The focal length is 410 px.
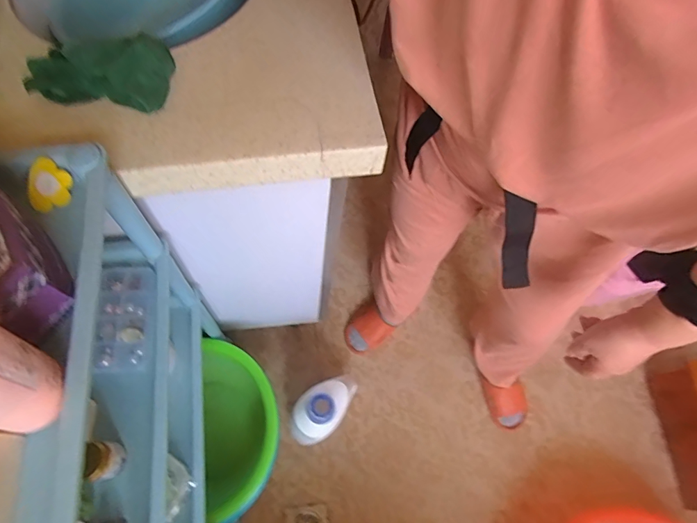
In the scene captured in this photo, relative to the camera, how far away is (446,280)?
124.8 cm

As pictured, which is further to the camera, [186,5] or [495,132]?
[186,5]

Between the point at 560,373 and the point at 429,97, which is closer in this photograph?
the point at 429,97

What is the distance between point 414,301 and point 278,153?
2.346 ft

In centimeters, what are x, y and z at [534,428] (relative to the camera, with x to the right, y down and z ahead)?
(47.8, 43.4, 112.0)

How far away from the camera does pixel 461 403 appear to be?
1.123 metres

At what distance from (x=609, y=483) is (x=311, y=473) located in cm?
73.3

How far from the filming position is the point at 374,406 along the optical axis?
1097mm

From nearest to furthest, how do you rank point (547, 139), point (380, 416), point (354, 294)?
point (547, 139), point (380, 416), point (354, 294)

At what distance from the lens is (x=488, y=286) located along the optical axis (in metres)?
1.269

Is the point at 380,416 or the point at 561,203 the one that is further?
the point at 380,416

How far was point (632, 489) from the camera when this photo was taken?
1.075 metres

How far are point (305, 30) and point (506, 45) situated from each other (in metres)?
0.321

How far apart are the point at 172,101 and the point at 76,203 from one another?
158 millimetres

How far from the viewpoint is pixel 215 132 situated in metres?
0.430

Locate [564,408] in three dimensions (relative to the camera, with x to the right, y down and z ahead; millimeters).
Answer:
(567, 390, 1152)

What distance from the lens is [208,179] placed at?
429 millimetres

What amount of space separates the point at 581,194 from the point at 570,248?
0.221 m

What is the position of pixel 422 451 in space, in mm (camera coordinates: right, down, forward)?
(184, 481, 1068)

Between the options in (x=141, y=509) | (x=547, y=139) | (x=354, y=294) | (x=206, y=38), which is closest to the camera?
(x=547, y=139)

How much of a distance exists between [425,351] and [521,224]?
772 mm

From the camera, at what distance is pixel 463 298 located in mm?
1256

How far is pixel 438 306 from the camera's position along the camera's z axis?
1215 mm
